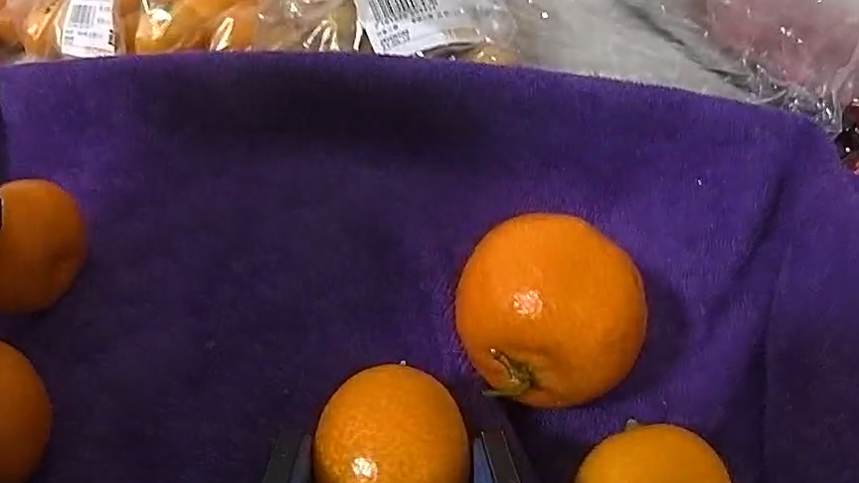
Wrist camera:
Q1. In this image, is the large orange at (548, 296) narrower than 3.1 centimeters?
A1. no

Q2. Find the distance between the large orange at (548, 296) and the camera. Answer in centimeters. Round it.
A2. 12 centimeters

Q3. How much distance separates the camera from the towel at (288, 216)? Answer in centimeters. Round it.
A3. 19 centimeters

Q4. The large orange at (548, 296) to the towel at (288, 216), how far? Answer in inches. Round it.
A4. 4 inches

